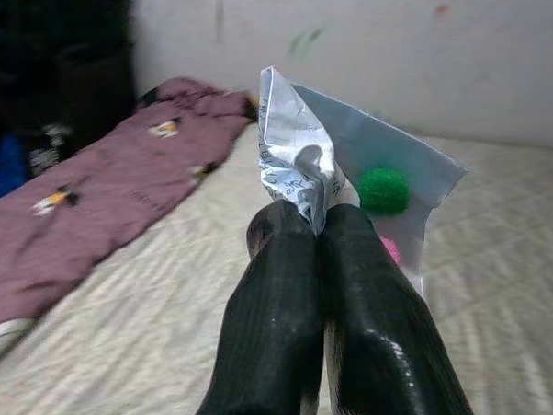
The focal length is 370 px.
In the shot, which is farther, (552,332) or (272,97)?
(552,332)

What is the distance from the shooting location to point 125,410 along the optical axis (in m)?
0.464

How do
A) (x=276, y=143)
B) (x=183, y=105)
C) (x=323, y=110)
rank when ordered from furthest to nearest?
(x=183, y=105) > (x=323, y=110) > (x=276, y=143)

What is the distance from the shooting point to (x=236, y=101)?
1.266 meters

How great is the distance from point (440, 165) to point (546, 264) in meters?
0.714

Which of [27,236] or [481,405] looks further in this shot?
[27,236]

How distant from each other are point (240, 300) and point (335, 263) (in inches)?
0.78

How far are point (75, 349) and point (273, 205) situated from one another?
57.4 centimetres

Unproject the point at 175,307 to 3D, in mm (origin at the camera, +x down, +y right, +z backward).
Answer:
(160, -161, -603)

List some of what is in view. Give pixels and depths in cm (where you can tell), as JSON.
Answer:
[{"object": "small green ball", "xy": [384, 190], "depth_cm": 13.4}, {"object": "clear plastic bag", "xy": [355, 178]}]

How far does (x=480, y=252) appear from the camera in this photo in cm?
71.2

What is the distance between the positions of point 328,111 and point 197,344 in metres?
0.496

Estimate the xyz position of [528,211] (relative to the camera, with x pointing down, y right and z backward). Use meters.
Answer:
(0.008, 0.572, -0.837)

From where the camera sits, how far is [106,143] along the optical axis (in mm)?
1104

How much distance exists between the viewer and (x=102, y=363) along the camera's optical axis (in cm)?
52.1

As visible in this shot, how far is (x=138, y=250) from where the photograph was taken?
73.2cm

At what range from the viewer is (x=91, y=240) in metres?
0.721

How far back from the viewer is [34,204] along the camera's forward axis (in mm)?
859
